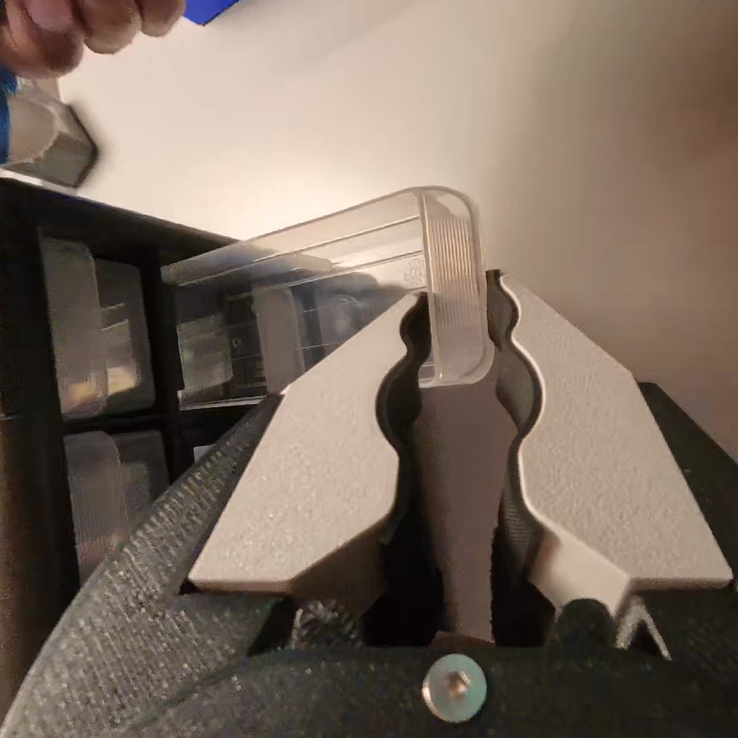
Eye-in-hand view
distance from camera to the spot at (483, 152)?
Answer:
The camera is 11.6 in from the spot at (483, 152).
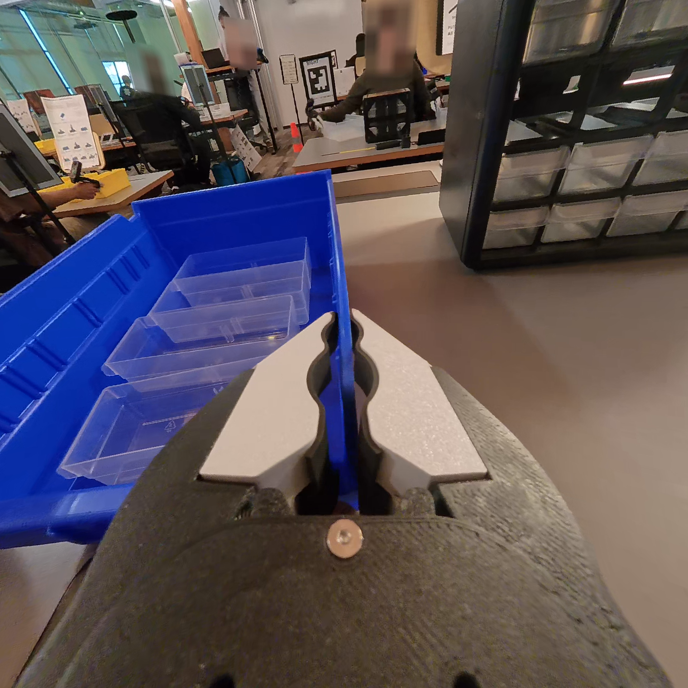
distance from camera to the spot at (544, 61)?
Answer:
The camera is 7.9 in from the spot at (544, 61).
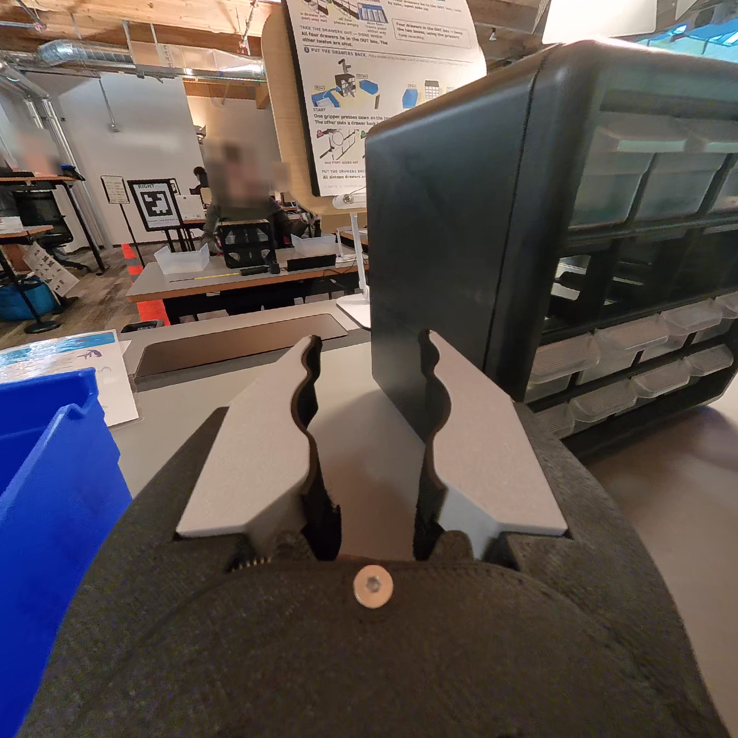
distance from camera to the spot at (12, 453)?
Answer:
The camera is 6.5 in from the spot at (12, 453).
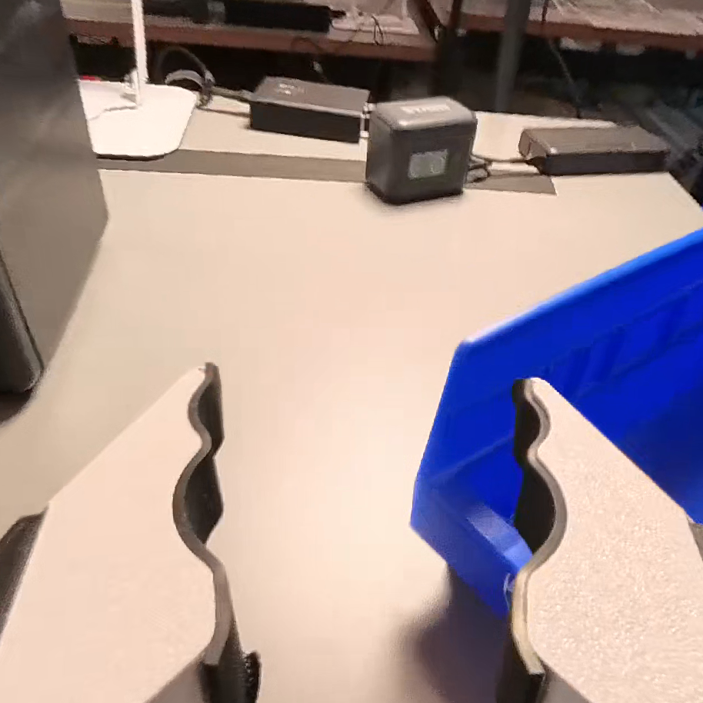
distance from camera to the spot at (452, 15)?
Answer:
The camera is 63.4 in from the spot at (452, 15).
